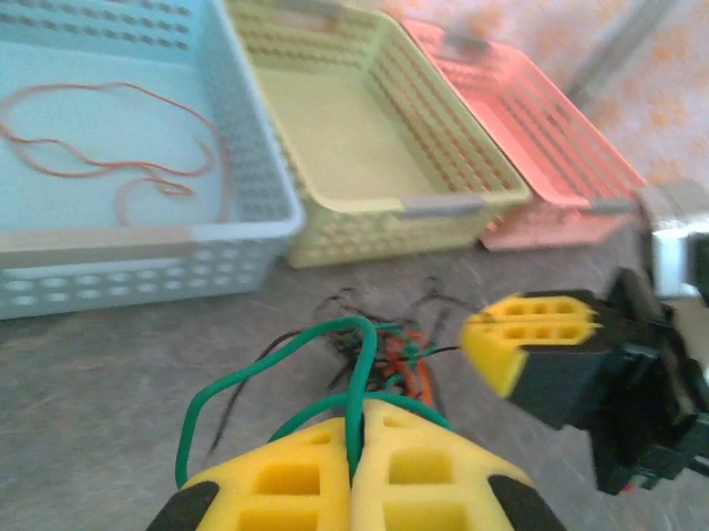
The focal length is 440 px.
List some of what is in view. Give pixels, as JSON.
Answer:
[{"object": "green cable", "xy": [359, 353]}]

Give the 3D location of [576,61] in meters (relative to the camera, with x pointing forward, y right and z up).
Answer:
(0.704, 0.371, 0.335)

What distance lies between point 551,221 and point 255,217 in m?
0.276

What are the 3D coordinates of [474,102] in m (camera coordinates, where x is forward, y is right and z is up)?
(0.627, 0.181, 0.237)

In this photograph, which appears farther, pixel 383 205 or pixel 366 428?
pixel 383 205

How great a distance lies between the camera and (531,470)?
303mm

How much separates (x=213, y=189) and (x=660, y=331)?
1.000 feet

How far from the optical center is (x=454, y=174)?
17.00 inches

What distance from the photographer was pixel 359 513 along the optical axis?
0.055 metres

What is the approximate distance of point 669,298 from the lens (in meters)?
0.181

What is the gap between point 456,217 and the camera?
13.77 inches

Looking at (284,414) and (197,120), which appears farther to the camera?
(197,120)

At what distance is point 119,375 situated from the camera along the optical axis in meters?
0.243

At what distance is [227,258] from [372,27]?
0.372 m

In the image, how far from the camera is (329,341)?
30.6 cm

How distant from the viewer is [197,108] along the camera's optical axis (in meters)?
0.394

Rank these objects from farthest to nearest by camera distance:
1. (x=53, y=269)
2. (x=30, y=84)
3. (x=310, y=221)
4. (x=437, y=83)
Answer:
(x=437, y=83) > (x=30, y=84) > (x=310, y=221) > (x=53, y=269)

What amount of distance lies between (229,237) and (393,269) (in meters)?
0.180
